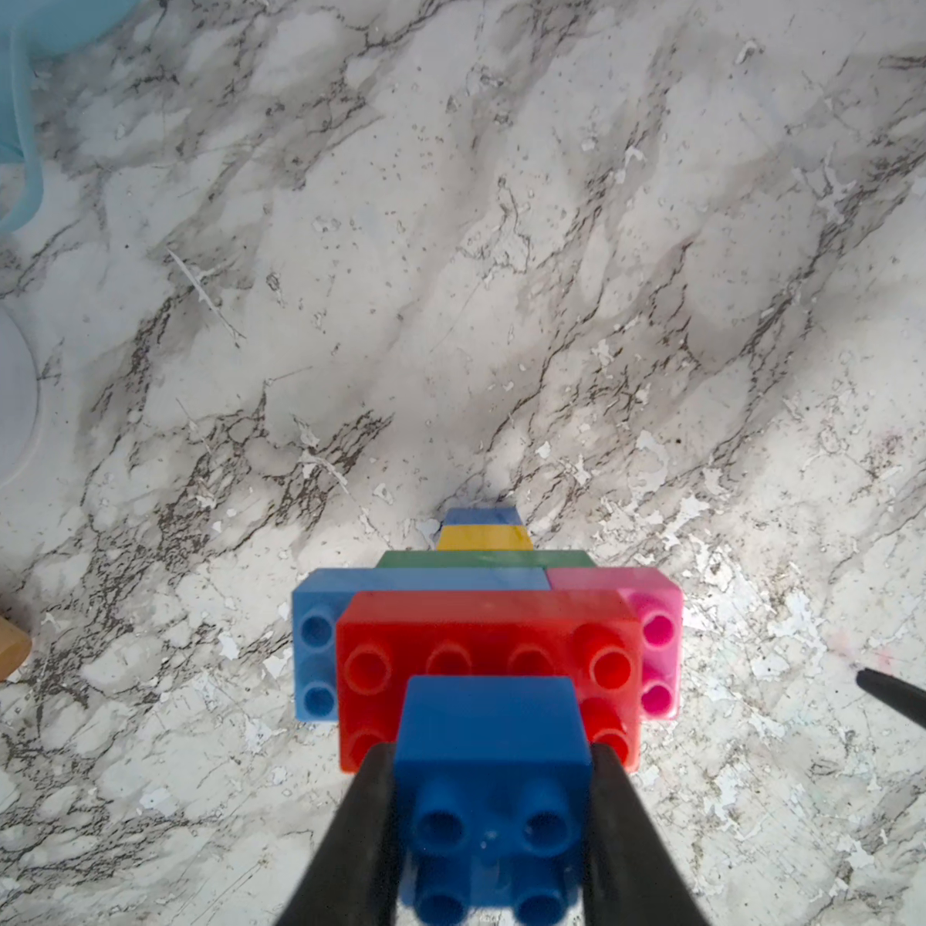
Right now, the red block at 407,634 is 2.6 centimeters from the gripper tips.
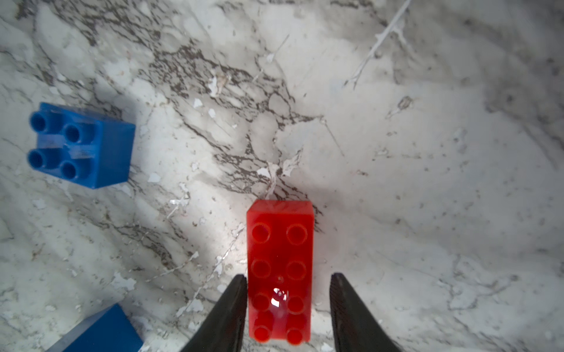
Right now, the red lego brick is 3.3 centimeters from the gripper tips.
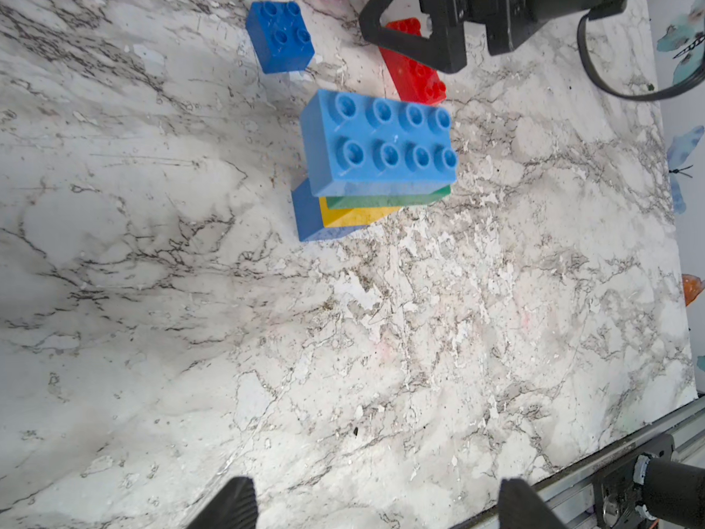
Right now, the light-blue studded plastic brick at 378,144 is 11.2 centimeters from the gripper tips.
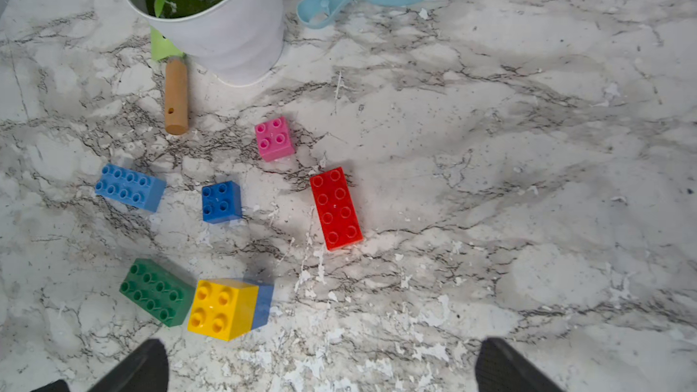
Right now, the yellow brick at 225,298 is 14.1 centimeters from the gripper tips.
